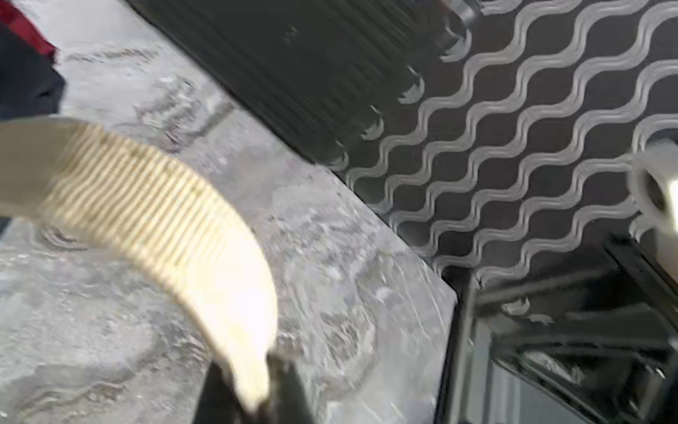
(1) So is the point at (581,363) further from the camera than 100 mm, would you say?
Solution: yes
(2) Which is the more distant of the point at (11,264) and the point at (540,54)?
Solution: point at (540,54)
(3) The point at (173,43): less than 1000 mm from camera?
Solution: yes
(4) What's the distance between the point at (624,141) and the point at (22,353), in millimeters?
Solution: 624
